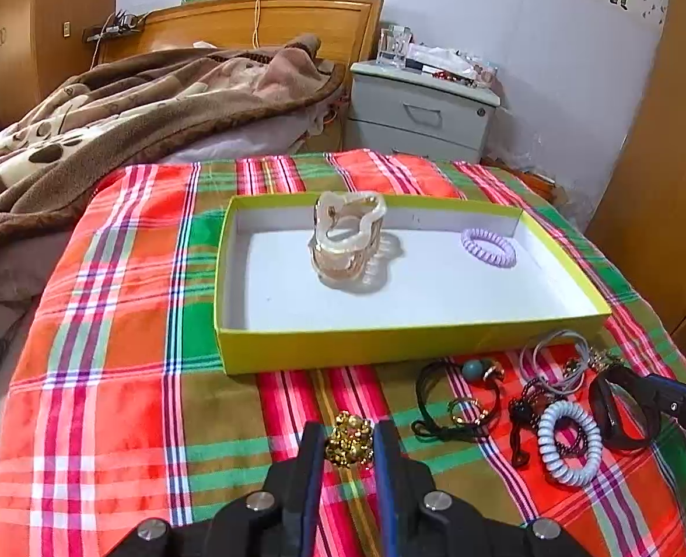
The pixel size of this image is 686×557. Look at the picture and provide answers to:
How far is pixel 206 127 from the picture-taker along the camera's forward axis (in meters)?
0.537

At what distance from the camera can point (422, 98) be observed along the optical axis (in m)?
0.868

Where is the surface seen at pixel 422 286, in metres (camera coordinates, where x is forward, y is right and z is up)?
(0.260, 0.058, -0.005)

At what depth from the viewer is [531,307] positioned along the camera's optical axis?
0.262 m

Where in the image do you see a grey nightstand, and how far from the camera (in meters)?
(422,108), 0.885 meters

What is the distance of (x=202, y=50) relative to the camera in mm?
1097

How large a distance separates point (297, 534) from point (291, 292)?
186mm

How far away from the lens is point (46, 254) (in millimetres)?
327

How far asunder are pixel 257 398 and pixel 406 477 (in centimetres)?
11.5

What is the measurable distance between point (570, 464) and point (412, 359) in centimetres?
11.9

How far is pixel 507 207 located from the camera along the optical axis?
0.330 m

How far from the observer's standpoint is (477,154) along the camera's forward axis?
0.920 m

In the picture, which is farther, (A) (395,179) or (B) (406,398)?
(A) (395,179)

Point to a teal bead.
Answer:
[472, 370]

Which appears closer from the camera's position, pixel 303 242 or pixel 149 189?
pixel 303 242

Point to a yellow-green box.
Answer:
[410,341]

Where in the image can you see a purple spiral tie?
(489, 246)

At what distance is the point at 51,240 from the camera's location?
330 mm

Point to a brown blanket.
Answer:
(60,131)

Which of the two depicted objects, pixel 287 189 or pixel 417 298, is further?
pixel 287 189

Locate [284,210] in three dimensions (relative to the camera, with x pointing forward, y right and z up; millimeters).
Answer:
(292, -48, 57)

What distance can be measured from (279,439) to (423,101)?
942 millimetres
